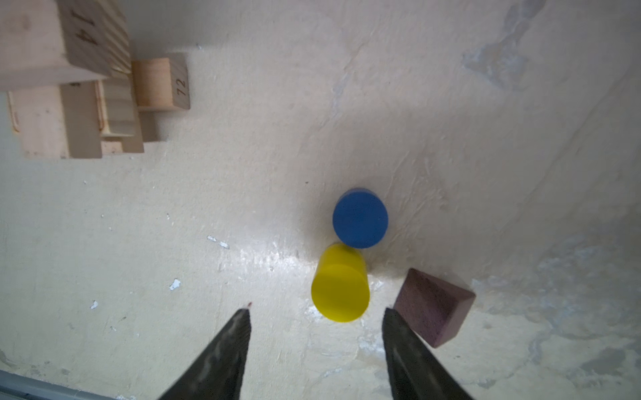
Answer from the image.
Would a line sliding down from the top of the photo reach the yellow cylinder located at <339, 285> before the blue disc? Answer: no
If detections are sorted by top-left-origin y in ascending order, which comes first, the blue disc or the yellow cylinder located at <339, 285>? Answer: the blue disc
